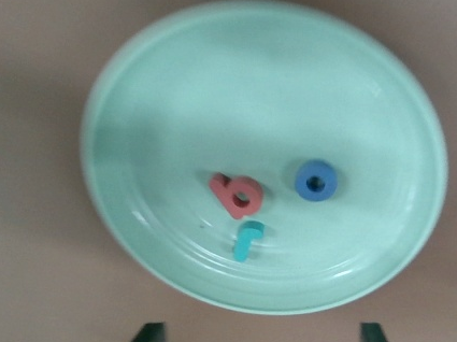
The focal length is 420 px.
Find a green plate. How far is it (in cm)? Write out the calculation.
Position in the image: (265, 81)
Opposite edges: (86, 105), (440, 211)
Size in the image = √((440 - 86)² + (211 - 105)²) = 370 px
Real size ≈ 19.8 cm
Depth = focal length × real size / size in the image = 420 × 19.8 / 370 = 22.5 cm
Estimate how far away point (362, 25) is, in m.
0.210
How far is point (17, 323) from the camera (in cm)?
35.0
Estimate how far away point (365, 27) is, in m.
0.210
